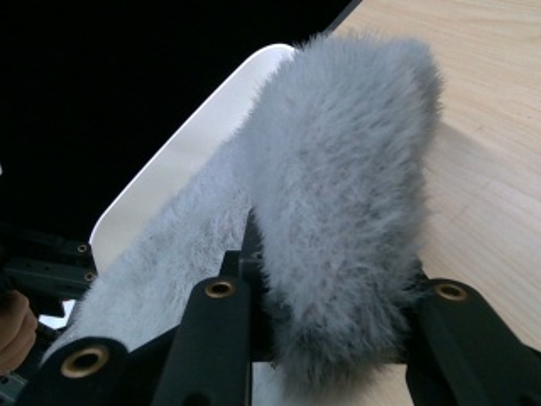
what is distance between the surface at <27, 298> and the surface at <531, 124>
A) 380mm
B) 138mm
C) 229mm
A
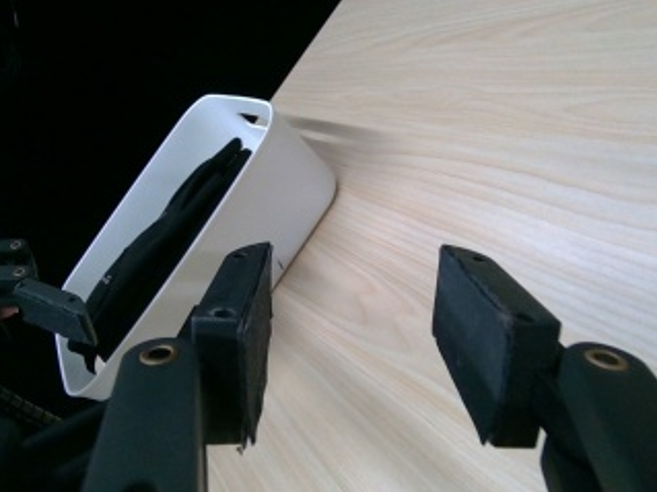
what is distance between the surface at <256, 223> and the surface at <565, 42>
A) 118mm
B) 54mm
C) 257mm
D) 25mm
C
